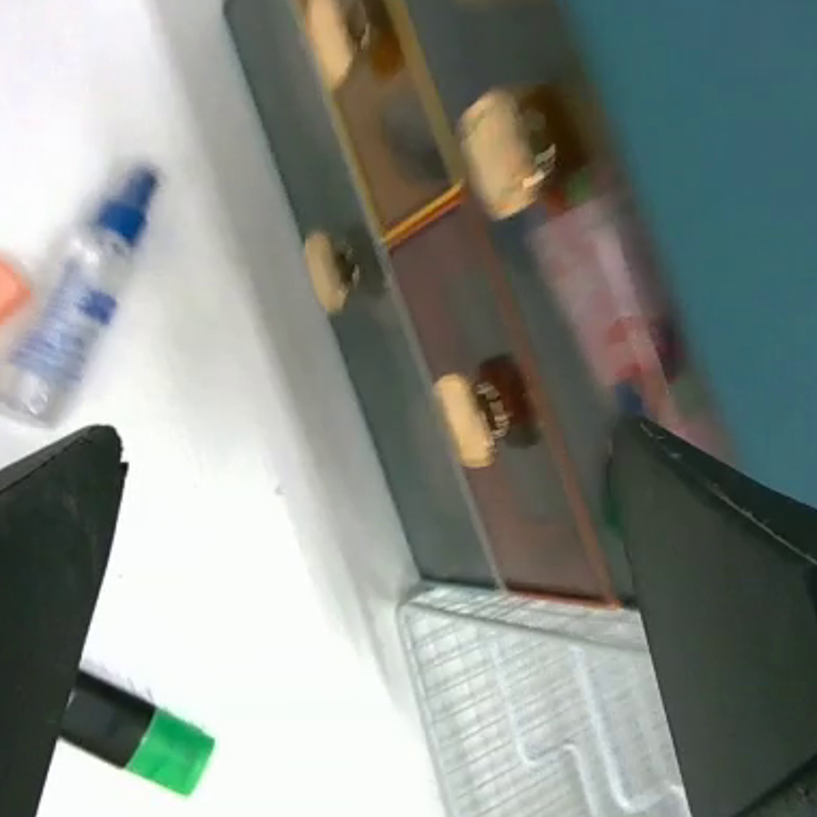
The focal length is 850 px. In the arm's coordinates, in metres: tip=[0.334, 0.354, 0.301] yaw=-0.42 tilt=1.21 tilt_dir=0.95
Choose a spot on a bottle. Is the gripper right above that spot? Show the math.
Bottle: pixel (35, 383)
Going straight down, the gripper lands at: (103, 525)
Gap right in the picture ~ -0.036 m
Gap up in the picture ~ 0.061 m
Picture right, in the arm's axes = (cos(yaw), sin(yaw)) = (cos(-0.42), sin(-0.42)) = (0.913, -0.408)
Picture up, in the arm's axes = (-sin(yaw), cos(yaw)) = (0.408, 0.913)
Move = gap right * picture right + gap up * picture up = -0.036 * (0.913, -0.408) + 0.061 * (0.408, 0.913) = (-0.008, 0.070) m
Target = tip + move = (0.334, 0.354) + (-0.008, 0.070) = (0.326, 0.424) m
Distance to move = sqrt((-0.008)**2 + 0.070**2) = 0.070 m
Lined up (within 0.02 m)? 0.070 >= 0.02, so no
